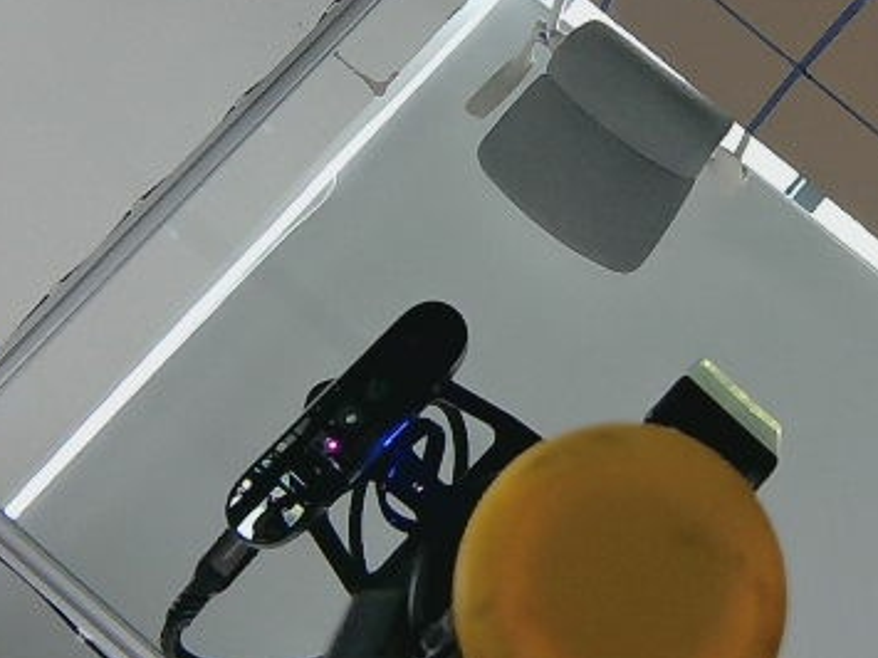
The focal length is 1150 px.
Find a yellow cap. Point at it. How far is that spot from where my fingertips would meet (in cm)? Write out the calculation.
Where the fingertips would meet: at (690, 634), depth ~ 16.0 cm
Yellow cap: at (619, 589), depth ~ 14.4 cm
Forward = object depth - fingertip depth = 14.4 - 16.0 = -1.6 cm
Right of the fingertips ~ -1.0 cm
Down from the fingertips ~ -1.1 cm
Distance = sqrt(forward**2 + right**2 + down**2) = sqrt((-1.6)**2 + (-1.0)**2 + (-1.1)**2) = 2.2 cm
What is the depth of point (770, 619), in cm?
14.7
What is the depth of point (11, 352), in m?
1.228
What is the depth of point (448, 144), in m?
2.563
